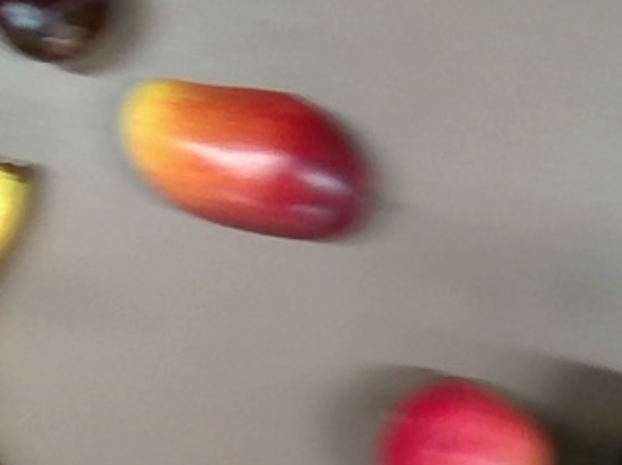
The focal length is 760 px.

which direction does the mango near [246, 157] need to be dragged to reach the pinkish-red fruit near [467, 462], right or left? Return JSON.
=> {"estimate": "right"}
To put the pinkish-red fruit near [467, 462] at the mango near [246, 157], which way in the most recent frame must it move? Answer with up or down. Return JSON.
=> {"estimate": "up"}
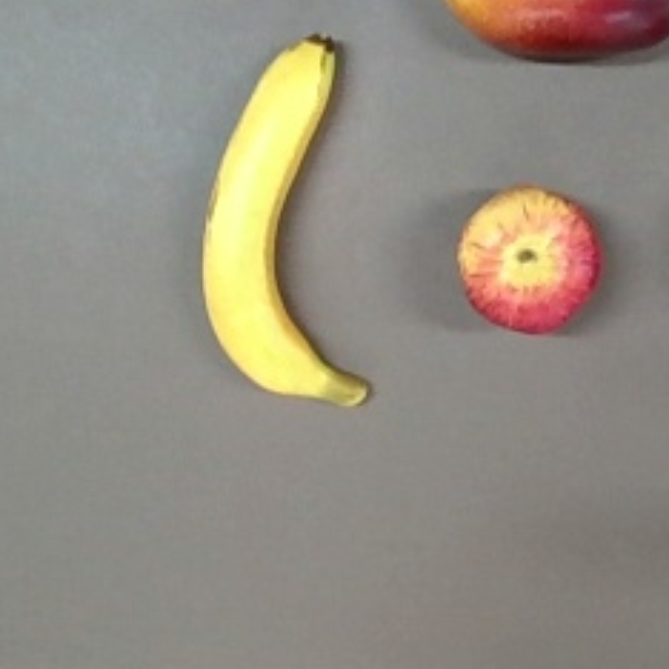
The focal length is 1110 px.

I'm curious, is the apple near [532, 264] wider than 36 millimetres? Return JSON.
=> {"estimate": true}
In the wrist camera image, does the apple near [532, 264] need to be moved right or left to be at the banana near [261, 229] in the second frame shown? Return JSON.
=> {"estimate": "left"}
